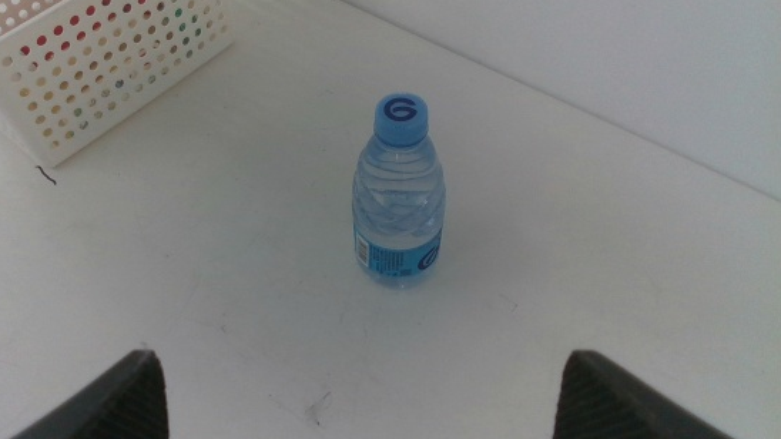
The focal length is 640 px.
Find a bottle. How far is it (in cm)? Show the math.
Position in the image: (401, 191)
Edges: (352, 187), (445, 187)
Size in the image = 445 - 352 = 93 px
True size ≈ 6.4 cm
Distance from the camera = focal length · true size / size in the image = 640 · 6.4 / 93 = 44.0 cm
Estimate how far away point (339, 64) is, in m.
0.661
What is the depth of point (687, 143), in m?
0.544
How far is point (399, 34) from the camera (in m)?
0.683
